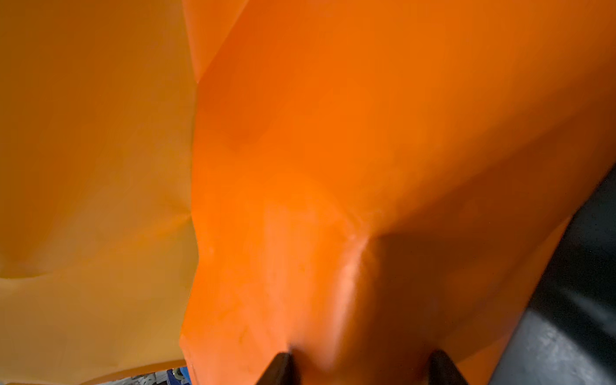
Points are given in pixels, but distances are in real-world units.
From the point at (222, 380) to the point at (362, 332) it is 3.7 inches.
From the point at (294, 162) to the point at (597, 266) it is 3.8 inches.
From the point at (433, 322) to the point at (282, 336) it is 1.8 inches.
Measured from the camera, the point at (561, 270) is 3.4 inches away.
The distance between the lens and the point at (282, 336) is 3.6 inches.
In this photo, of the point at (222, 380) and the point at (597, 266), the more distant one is the point at (222, 380).
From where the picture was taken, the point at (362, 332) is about 2.7 inches away.
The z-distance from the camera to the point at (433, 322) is 2.9 inches.
